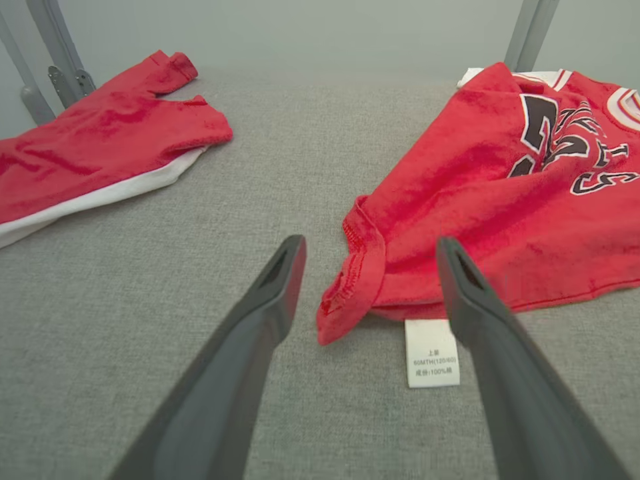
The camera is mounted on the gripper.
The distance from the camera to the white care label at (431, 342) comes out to 6.4 inches.
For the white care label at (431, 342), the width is 1.0 inches.
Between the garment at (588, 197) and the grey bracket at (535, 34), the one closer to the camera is the garment.
